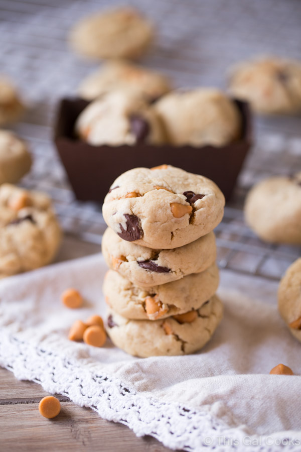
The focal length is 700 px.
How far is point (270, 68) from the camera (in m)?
0.566
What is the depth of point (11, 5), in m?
0.729
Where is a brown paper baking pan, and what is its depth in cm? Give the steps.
Position in the image: (125, 158)
Edge pixels: (58, 153), (244, 158)
Apparent span = sqrt((244 - 58)**2 + (158 - 153)**2) = 186 px
Physical span ~ 11.5 cm
Depth = focal length * physical span / apparent span = 700 * 11.5 / 186 = 43.3 cm
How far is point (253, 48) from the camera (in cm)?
67.2
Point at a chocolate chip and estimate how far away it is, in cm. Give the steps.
Position in the image: (153, 266)
Edge pixels: (137, 262), (169, 271)
Apparent span = sqrt((169 - 137)**2 + (271 - 262)**2) = 33 px
Physical span ~ 1.6 cm
Depth = focal length * physical span / apparent span = 700 * 1.6 / 33 = 33.9 cm
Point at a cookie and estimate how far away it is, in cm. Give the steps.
Position in the image: (162, 207)
Edge pixels: (102, 207), (223, 205)
Apparent span = sqrt((223 - 102)**2 + (207 - 205)**2) = 121 px
Physical span ~ 5.5 cm
Depth = focal length * physical span / apparent span = 700 * 5.5 / 121 = 31.8 cm
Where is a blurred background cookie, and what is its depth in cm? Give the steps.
Position in the image: (124, 81)
Edge pixels: (82, 82), (169, 81)
Apparent span = sqrt((169 - 82)**2 + (82 - 81)**2) = 87 px
Physical span ~ 7.0 cm
Depth = focal length * physical span / apparent span = 700 * 7.0 / 87 = 56.3 cm
